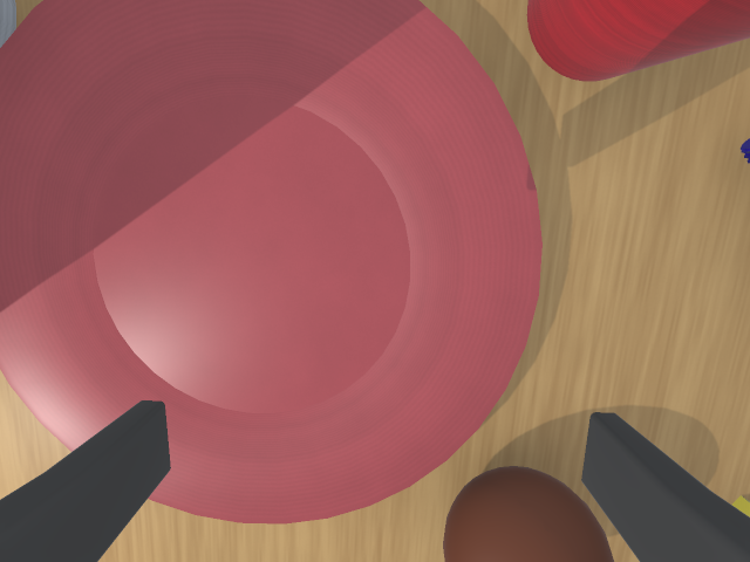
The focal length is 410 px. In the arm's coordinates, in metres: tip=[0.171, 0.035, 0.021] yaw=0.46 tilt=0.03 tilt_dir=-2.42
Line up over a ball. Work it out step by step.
Ball: pixel (522, 521)
Going straight down, the gripper lands at: (385, 310)
Offset right in the picture ≈ 0.054 m
Offset up in the picture ≈ -0.068 m
Picture right, in the arm's axes = (cos(yaw), sin(yaw)) = (cos(0.46), sin(0.46)) = (0.896, 0.444)
Picture up, in the arm's axes = (-sin(yaw), cos(yaw)) = (-0.444, 0.896)
Move = offset right · picture right + offset up · picture up = 0.054 · (0.896, 0.444) + (-0.068) · (-0.444, 0.896) = (0.079, -0.037) m
Goal = tip + move = (0.171, 0.035) + (0.079, -0.037) = (0.250, -0.002) m
Length of the move = √(0.079² + (-0.037)²) = 0.087 m
Already lined up (within 0.02 m)? 0.087 ≥ 0.02, so no
